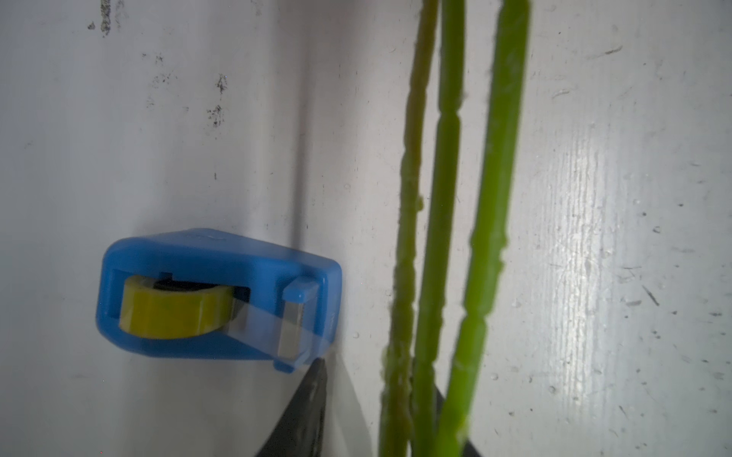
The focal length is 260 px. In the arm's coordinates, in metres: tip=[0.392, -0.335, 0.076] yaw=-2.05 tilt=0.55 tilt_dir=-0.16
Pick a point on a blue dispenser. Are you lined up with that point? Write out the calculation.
Blue dispenser: at (221, 253)
Going straight down, the gripper lands at: (383, 318)
Error right in the image: about -0.078 m
Error up in the image: about 0.037 m
Image right, in the arm's axes = (cos(yaw), sin(yaw)) = (cos(-2.05), sin(-2.05)) = (-0.461, -0.887)
Image up, in the arm's axes = (-sin(yaw), cos(yaw)) = (0.887, -0.461)
Move = error right * image right + error up * image up = -0.078 * (-0.461, -0.887) + 0.037 * (0.887, -0.461) = (0.069, 0.052) m
New position = tip + move = (0.392, -0.335) + (0.069, 0.052) = (0.461, -0.283) m
Distance to move = sqrt(0.069^2 + 0.052^2) = 0.086 m
Lined up (within 0.02 m)? 0.086 >= 0.02, so no
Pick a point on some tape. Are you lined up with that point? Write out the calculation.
Tape: at (174, 312)
Going straight down, the gripper lands at: (383, 318)
Error right in the image: about -0.084 m
Error up in the image: about 0.015 m
Image right, in the arm's axes = (cos(yaw), sin(yaw)) = (cos(-2.05), sin(-2.05)) = (-0.461, -0.887)
Image up, in the arm's axes = (-sin(yaw), cos(yaw)) = (0.887, -0.461)
Move = error right * image right + error up * image up = -0.084 * (-0.461, -0.887) + 0.015 * (0.887, -0.461) = (0.052, 0.068) m
New position = tip + move = (0.392, -0.335) + (0.052, 0.068) = (0.444, -0.267) m
Distance to move = sqrt(0.052^2 + 0.068^2) = 0.086 m
Lined up (within 0.02 m)? 0.086 >= 0.02, so no
